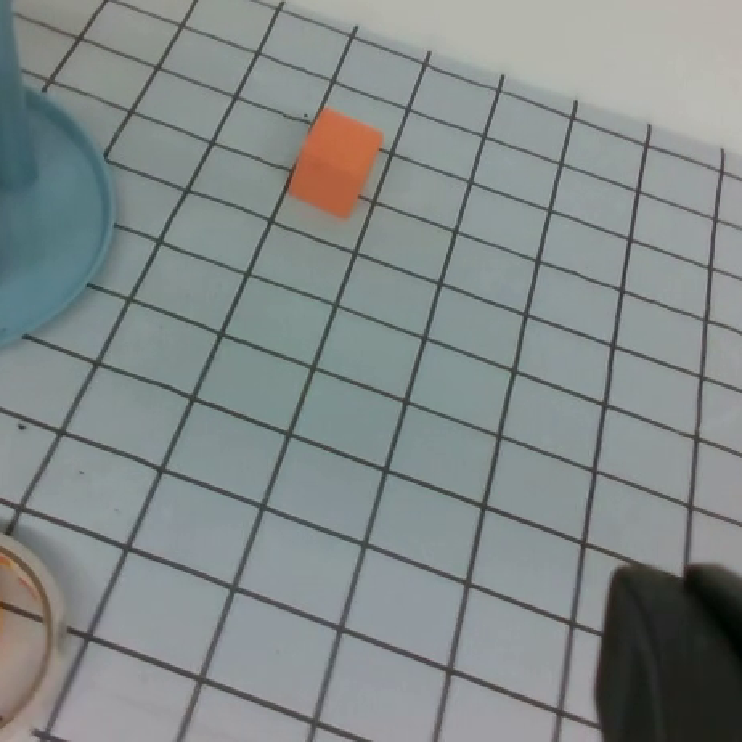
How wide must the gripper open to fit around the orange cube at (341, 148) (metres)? 0.035 m.
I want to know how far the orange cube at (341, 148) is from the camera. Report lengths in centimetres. 50.3 cm.
